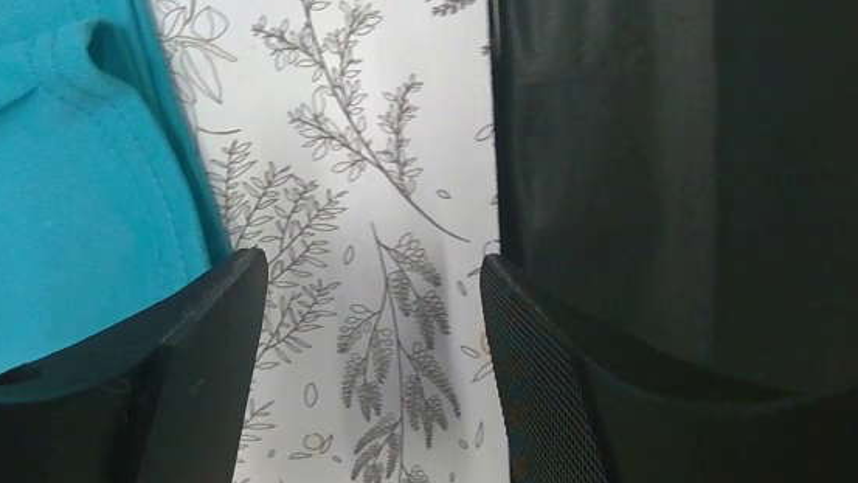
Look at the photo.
Query: Relative to the hand, does the teal cloth @ column 53, row 210 fall on the left or right?
Result: left
Query: How far back from the lens is the teal cloth @ column 53, row 210? In centimetres, please.
Result: 17.2 cm
